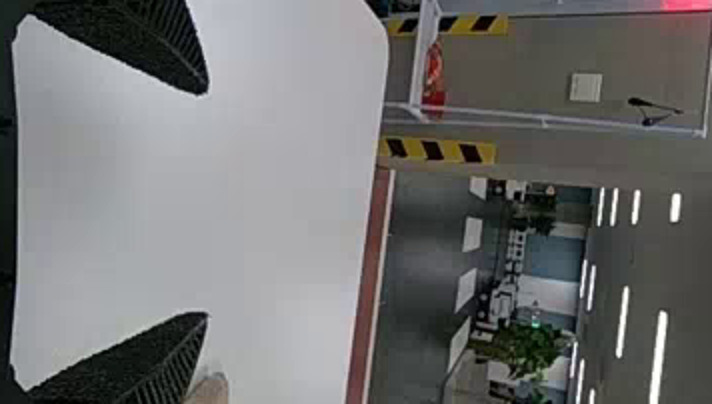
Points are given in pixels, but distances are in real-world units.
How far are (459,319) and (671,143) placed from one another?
536.9cm

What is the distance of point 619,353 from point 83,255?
9.197m

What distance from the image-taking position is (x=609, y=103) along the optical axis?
72.32 inches

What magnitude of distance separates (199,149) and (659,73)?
6.854 ft

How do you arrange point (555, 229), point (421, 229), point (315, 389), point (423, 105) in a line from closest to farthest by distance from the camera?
point (315, 389), point (423, 105), point (421, 229), point (555, 229)

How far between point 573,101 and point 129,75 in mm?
2023

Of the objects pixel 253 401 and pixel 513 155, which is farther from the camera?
pixel 513 155

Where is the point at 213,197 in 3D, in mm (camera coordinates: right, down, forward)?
(-105, -4, 327)

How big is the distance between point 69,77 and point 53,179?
52 mm

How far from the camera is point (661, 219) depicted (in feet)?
19.984

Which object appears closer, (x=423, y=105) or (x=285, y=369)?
(x=285, y=369)

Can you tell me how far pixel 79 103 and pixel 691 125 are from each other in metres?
2.138

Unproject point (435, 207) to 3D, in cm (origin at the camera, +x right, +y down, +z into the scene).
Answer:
(83.0, 5.2, 449.4)

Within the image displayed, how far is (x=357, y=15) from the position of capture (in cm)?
50.6

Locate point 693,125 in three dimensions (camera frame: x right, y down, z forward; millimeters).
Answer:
(1392, -319, 1696)

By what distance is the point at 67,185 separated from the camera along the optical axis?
0.230 meters

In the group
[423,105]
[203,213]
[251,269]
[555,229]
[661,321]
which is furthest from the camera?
[555,229]

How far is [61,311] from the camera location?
0.234 meters

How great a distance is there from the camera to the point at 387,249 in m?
3.224

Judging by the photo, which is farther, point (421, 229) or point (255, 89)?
point (421, 229)

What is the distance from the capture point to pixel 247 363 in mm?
386

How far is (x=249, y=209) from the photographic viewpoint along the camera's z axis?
366 mm

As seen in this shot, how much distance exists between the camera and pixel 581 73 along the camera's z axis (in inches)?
74.60
